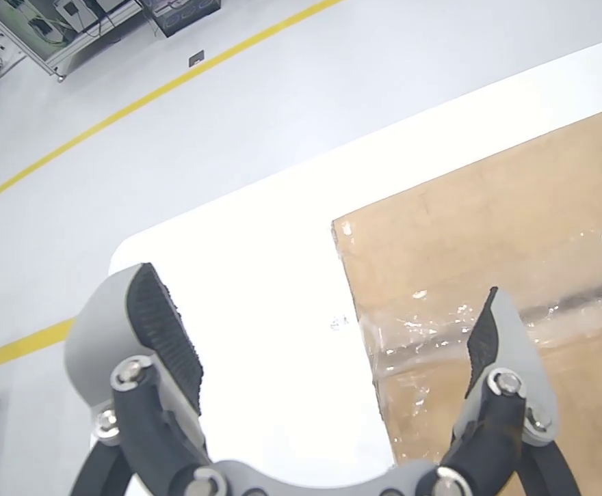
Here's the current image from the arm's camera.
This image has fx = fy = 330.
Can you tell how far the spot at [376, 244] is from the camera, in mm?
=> 245 millimetres
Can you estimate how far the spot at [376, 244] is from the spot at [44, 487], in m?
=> 1.702 metres
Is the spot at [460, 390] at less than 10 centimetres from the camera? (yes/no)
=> No
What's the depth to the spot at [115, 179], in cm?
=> 193.4 centimetres
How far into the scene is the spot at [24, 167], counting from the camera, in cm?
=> 251.5 centimetres
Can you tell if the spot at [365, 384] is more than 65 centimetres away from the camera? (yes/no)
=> No
